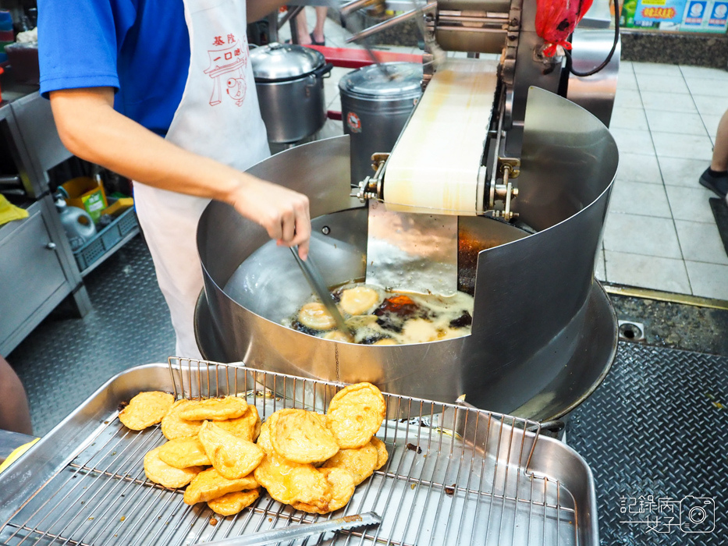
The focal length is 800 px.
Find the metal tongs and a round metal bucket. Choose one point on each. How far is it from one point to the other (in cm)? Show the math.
Metal tongs: at (321, 289), depth ≈ 138.3 cm
Round metal bucket: at (378, 109), depth ≈ 247.6 cm
Offset across the image ≈ 55.0 cm
Depth offset = 247.6 - 138.3 = 109.3 cm
Distance = sqrt(offset across the image^2 + depth offset^2) = sqrt(55.0^2 + 109.3^2) = 122.4 cm
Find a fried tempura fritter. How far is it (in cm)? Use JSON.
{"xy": [214, 486], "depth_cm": 100.0}
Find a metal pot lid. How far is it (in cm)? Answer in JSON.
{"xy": [381, 82], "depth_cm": 249.6}
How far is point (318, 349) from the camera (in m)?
1.117
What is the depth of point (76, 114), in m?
1.130
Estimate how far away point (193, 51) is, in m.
1.348
